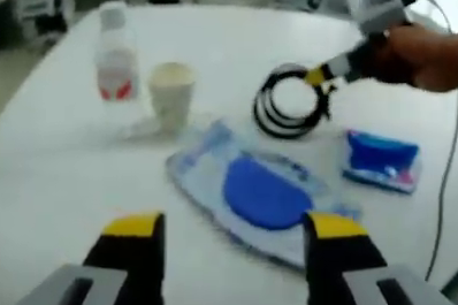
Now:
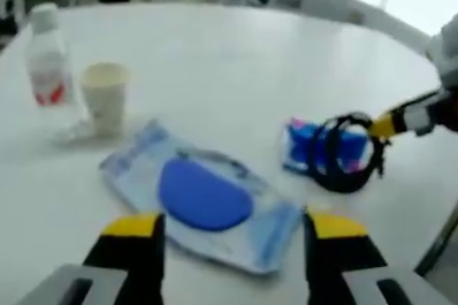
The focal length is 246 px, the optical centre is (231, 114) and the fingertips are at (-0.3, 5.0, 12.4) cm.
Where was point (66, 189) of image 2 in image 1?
[129, 182]
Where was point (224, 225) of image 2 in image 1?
[286, 224]
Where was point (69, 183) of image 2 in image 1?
[131, 177]
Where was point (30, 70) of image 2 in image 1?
[97, 66]
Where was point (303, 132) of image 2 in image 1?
[361, 140]
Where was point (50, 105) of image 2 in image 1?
[116, 100]
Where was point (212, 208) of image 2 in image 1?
[274, 208]
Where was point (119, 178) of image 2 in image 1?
[185, 175]
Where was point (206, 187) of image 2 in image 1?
[269, 187]
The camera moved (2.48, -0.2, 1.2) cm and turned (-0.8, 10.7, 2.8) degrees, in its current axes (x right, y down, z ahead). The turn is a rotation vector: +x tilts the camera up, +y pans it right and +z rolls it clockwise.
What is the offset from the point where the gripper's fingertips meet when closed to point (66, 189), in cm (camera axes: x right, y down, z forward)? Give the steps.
In image 1: (129, 182)
Lens distortion: too large to triangulate
Depth: about 22.0 cm
Right of the camera: about -18.5 cm
Down from the camera: about 8.4 cm
Offset = (right, down, depth) - fingertips = (-18.5, 8.4, 22.0) - (-0.3, 5.0, 12.4) = (-18.2, 3.4, 9.6) cm
Between the fingers? no
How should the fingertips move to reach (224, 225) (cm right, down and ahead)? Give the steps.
In image 1: (286, 224)
Lens distortion: too large to triangulate
Depth: about 22.5 cm
Right of the camera: about -0.6 cm
Down from the camera: about 10.9 cm
Offset = (right, down, depth) - fingertips = (-0.6, 10.9, 22.5) - (-0.3, 5.0, 12.4) = (-0.3, 5.9, 10.1) cm
Between the fingers? no
